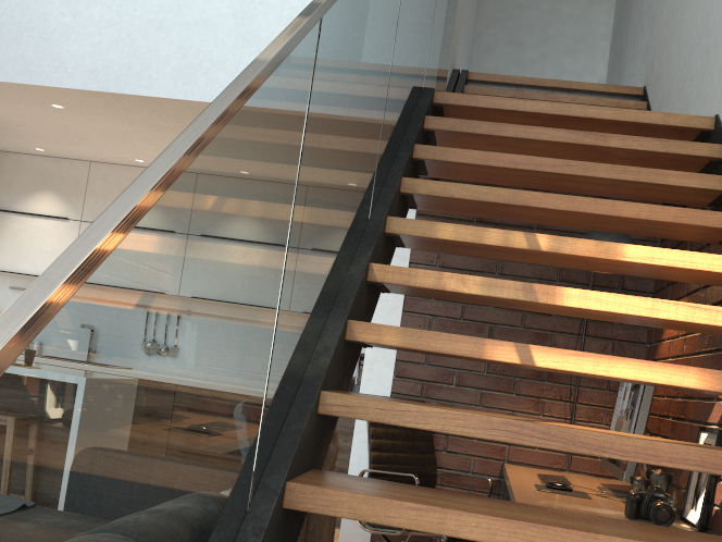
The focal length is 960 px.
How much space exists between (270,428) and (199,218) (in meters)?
0.70

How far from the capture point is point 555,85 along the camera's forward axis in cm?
619

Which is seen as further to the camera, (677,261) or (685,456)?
(677,261)

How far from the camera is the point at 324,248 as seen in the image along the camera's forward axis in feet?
7.13

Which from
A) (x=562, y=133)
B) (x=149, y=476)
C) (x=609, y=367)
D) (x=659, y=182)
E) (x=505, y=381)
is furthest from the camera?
(x=505, y=381)

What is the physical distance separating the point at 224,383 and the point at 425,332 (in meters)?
0.94

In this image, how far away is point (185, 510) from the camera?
1.34m

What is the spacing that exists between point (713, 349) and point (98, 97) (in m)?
3.59

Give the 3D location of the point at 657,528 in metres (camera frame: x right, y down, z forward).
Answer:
(0.60, 0.52, 1.97)

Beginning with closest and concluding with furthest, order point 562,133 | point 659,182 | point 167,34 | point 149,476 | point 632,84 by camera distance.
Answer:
point 149,476 → point 659,182 → point 562,133 → point 167,34 → point 632,84

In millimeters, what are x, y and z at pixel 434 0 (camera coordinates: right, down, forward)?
(294, -1087, 3932)

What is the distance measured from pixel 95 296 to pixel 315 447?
1253mm

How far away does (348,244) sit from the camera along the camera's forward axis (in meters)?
2.51

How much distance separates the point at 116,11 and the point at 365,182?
318 cm

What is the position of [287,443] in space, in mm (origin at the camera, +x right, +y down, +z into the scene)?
(-146, 343, 1907)

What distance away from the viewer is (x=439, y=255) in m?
4.93

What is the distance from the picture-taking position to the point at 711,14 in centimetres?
423

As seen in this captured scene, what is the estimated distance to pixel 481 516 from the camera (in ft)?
5.83

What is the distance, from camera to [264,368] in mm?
1725

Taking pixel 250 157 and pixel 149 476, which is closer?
pixel 149 476

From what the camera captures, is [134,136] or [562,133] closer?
[562,133]

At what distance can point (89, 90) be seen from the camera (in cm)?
527

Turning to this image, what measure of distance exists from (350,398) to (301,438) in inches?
7.4
